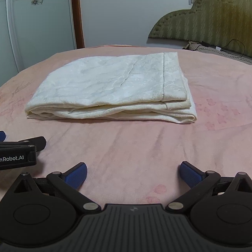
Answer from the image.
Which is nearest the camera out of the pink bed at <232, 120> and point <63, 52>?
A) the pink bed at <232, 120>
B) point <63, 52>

A)

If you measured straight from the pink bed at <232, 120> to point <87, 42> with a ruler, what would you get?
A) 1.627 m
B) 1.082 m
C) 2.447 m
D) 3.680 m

A)

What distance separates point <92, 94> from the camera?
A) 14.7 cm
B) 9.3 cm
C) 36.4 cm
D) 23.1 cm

D)

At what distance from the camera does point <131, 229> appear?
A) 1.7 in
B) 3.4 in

A)

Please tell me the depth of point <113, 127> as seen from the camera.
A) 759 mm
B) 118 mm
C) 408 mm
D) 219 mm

D)

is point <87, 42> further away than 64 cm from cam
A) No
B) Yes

B)

